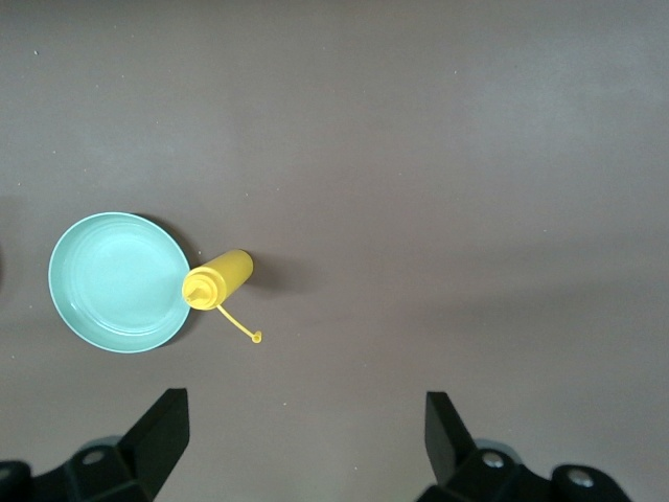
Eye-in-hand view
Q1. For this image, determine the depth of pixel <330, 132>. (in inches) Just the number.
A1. 21.0

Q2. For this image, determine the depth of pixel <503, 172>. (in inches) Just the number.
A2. 21.2

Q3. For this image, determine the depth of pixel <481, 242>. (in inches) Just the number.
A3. 21.8

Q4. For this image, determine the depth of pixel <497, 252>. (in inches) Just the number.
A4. 21.9

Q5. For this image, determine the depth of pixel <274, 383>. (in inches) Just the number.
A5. 23.5

